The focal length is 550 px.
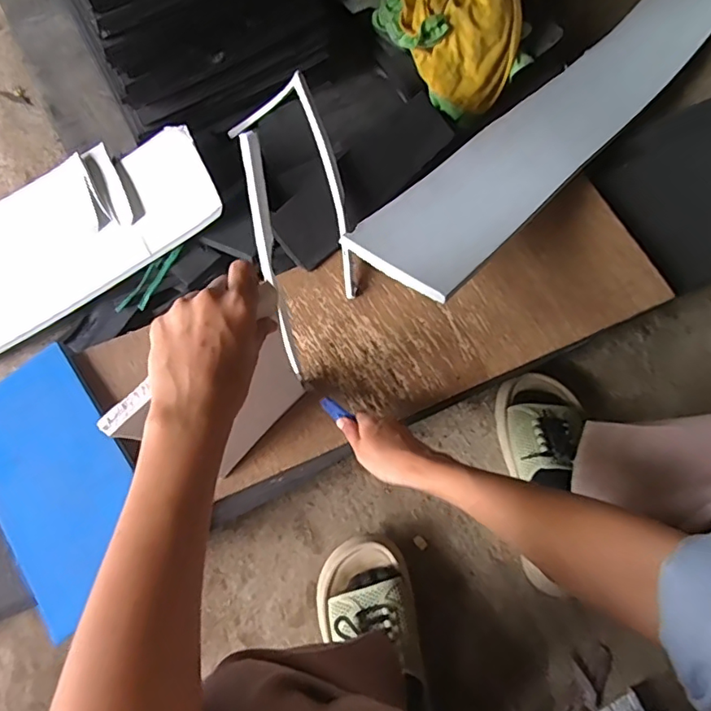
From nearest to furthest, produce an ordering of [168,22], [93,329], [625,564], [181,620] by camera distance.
[181,620] < [625,564] < [168,22] < [93,329]

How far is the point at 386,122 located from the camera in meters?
0.728

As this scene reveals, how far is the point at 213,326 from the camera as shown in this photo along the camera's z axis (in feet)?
1.076

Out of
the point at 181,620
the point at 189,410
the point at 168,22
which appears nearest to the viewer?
the point at 181,620

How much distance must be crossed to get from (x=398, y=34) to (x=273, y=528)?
662mm

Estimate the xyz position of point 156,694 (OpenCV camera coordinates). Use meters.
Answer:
(-0.081, 0.136, 0.225)

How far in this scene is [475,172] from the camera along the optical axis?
2.186 ft

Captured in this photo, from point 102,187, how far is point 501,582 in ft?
2.243

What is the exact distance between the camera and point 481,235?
608 millimetres

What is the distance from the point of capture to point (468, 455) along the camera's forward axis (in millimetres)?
683

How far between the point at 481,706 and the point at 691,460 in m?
0.363

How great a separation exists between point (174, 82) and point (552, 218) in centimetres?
50.5

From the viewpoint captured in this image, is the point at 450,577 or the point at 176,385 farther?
the point at 450,577

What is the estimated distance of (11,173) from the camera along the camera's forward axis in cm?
81.6

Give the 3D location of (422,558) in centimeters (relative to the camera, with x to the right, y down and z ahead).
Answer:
(7.6, 23.3, 65.0)

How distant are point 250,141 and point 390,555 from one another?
0.457 metres

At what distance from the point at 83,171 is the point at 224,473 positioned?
0.428 m

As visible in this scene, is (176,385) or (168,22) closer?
(176,385)

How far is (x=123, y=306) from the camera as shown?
2.272 feet

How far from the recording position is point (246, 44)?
68.0 cm

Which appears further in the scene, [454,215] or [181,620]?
[454,215]

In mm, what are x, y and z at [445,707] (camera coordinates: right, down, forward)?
(93, 370, 604)

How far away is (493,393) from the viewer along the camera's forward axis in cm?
70.8
